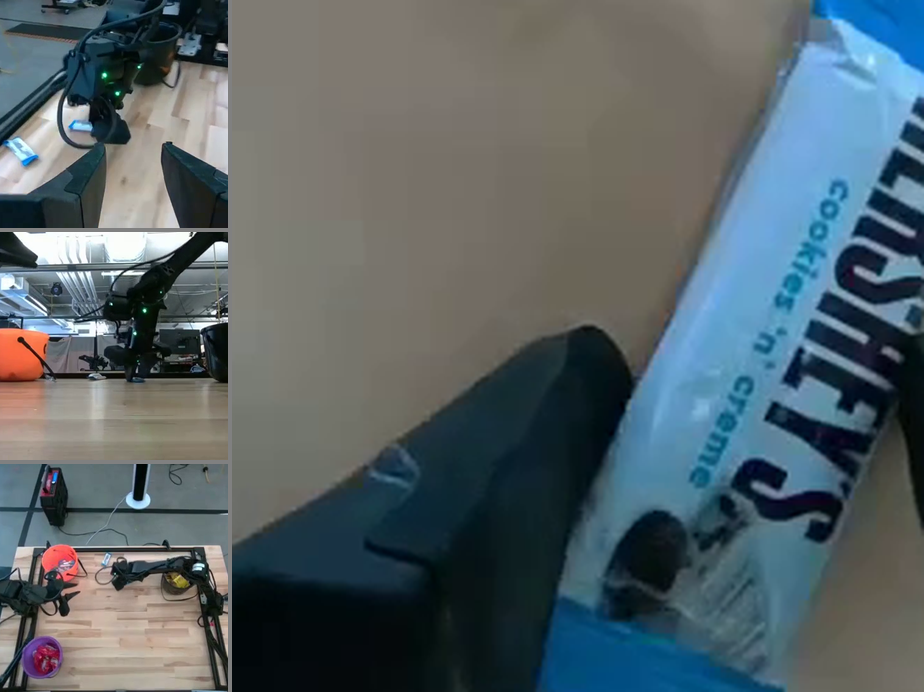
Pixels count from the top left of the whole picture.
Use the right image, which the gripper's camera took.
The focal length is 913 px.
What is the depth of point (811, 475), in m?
0.094
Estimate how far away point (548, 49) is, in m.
0.101
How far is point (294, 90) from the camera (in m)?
0.097
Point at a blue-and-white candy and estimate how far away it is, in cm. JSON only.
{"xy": [830, 333], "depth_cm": 9.5}
